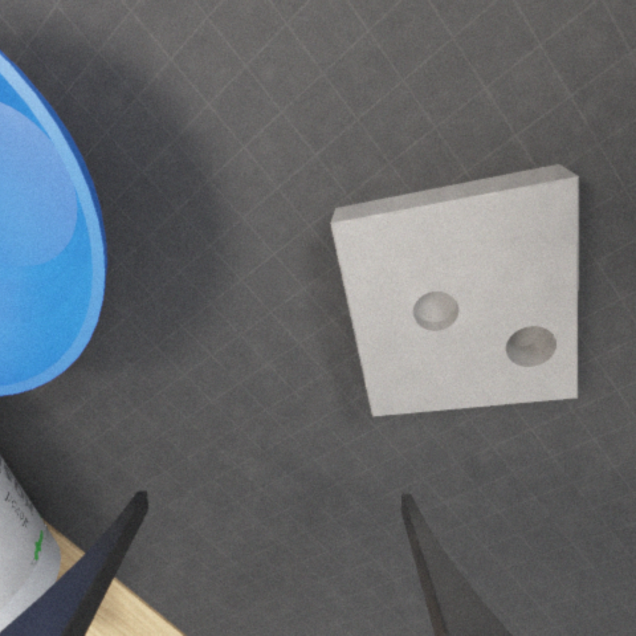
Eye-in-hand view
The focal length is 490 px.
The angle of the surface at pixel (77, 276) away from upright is 38 degrees.
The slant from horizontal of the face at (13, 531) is 80 degrees.
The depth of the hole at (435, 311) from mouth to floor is 0.2 inches.
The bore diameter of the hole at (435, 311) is 0.5 inches.
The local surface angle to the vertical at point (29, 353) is 31 degrees.
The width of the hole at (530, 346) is 0.5 inches.
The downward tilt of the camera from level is 61 degrees.
